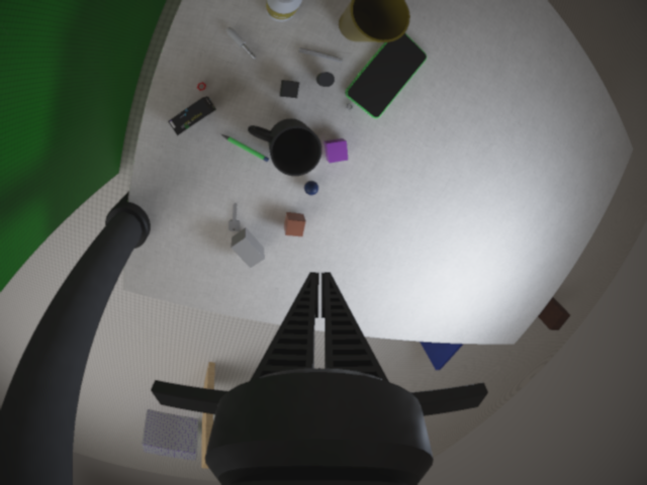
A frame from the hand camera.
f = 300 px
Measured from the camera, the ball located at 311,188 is 48.6 centimetres away.
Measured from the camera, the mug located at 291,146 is 46.2 centimetres away.
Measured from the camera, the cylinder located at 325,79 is 39.7 centimetres away.
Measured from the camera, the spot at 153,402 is 175.9 centimetres away.
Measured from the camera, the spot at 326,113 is 44.9 centimetres away.
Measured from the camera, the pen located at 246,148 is 44.4 centimetres away.
